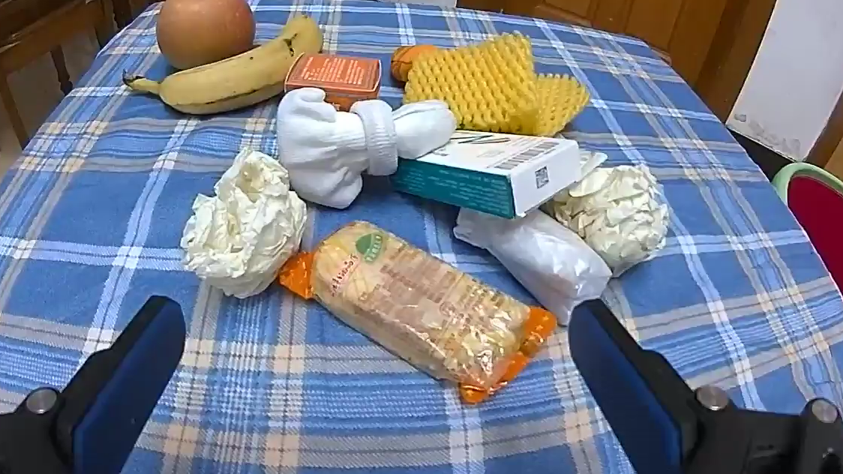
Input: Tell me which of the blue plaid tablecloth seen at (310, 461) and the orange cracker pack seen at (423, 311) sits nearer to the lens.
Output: the blue plaid tablecloth
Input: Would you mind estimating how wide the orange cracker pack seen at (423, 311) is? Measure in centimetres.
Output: 4.3 cm
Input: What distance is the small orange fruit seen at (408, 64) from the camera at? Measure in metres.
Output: 0.304 m
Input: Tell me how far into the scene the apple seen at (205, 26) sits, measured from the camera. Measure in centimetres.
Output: 28.7 cm
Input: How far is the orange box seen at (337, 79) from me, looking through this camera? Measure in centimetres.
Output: 24.2 cm
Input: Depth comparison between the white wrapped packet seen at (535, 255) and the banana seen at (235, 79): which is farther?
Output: the banana
